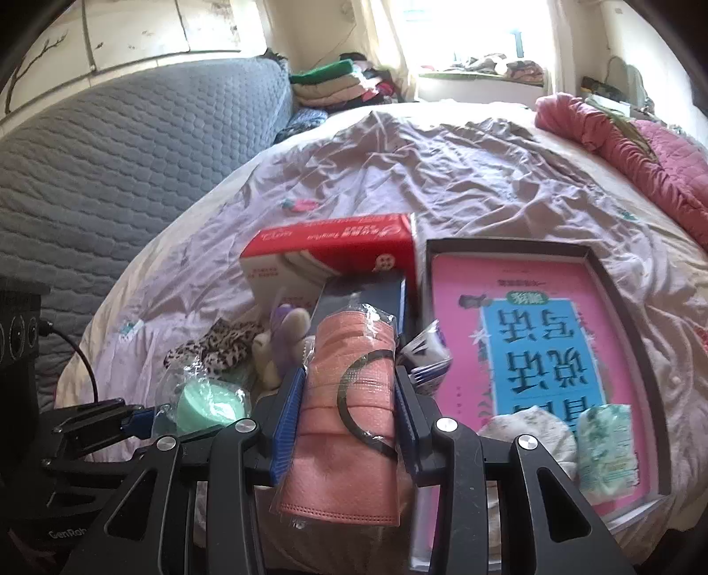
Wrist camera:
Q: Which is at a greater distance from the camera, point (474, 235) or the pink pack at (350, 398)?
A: Point (474, 235).
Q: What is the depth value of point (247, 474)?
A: 64 millimetres.
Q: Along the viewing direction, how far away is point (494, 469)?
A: 62 millimetres.
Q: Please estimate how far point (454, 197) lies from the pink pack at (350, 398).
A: 429 millimetres.
